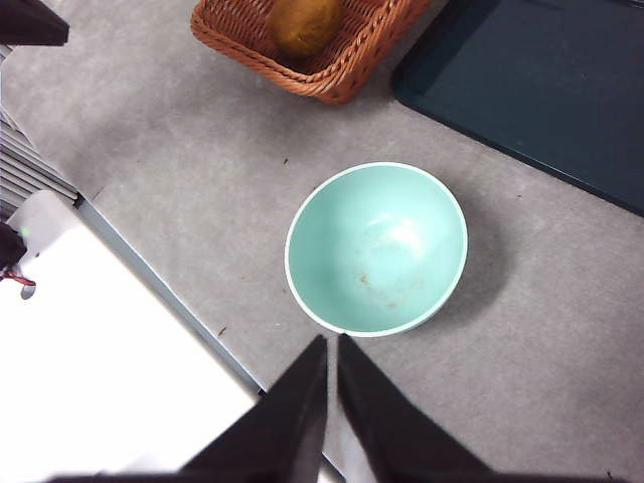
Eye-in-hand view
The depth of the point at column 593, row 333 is 28.2 centimetres.
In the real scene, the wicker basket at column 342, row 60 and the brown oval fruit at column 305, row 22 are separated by 7.8 centimetres, point to point.
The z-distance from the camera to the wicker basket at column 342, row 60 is 34.9 centimetres.
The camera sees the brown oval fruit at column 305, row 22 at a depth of 39.7 centimetres.
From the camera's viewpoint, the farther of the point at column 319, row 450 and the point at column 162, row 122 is the point at column 162, row 122.
